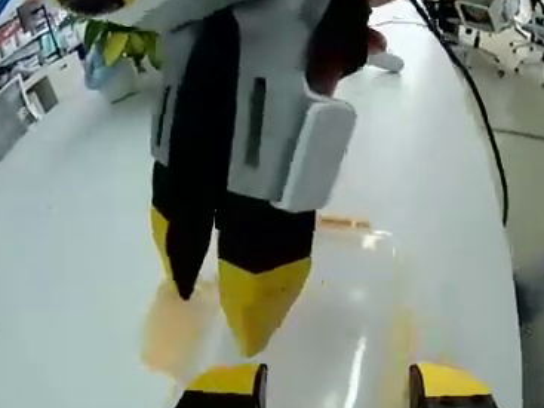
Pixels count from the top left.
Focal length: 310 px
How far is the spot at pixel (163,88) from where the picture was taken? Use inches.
5 inches.
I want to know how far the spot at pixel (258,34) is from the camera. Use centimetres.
8 centimetres.
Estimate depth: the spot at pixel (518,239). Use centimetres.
111 centimetres.
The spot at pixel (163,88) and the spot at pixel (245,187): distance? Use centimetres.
8 centimetres.
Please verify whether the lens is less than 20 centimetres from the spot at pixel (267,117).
Yes.
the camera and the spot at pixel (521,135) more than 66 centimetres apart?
Yes.
